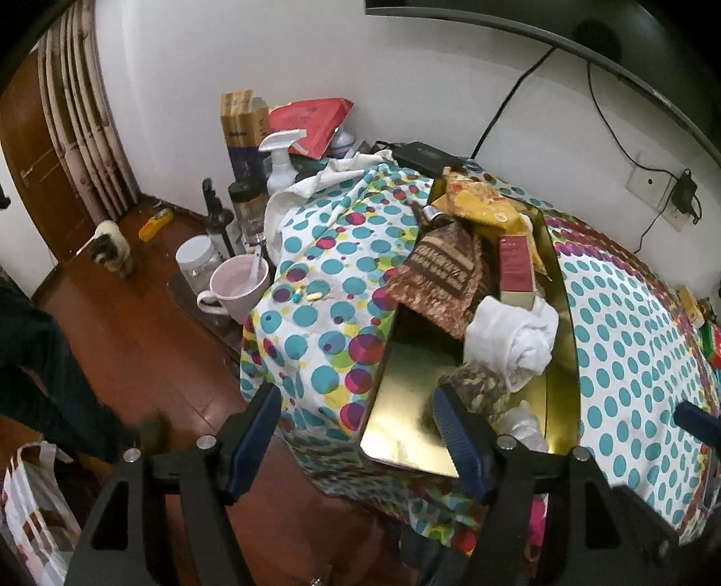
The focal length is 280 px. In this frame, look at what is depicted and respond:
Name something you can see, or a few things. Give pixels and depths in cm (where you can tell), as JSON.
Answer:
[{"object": "red box", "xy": [516, 270], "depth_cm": 19.2}, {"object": "brown packet", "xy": [444, 275], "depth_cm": 20.1}, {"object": "dotted cloth", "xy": [631, 360]}]

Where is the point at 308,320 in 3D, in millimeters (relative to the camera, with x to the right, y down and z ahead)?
(-45, 9, 257)

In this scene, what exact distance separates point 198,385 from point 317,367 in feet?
2.67

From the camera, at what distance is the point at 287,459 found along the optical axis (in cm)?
69.5

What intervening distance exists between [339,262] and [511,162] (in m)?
0.40

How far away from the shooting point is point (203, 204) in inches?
47.68

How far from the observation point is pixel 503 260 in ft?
0.66

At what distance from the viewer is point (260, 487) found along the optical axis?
640 mm

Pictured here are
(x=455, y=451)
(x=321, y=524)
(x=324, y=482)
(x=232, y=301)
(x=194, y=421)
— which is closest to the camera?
(x=455, y=451)

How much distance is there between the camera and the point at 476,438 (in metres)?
0.07

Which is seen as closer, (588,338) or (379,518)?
(588,338)

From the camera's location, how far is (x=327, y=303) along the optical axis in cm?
26.9

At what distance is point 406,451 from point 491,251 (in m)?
0.19

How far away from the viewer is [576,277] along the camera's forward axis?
295 millimetres

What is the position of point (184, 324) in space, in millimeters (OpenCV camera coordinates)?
(-700, 55, 973)

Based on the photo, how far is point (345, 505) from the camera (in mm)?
613

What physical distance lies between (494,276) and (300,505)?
0.74m

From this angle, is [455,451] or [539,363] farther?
[539,363]
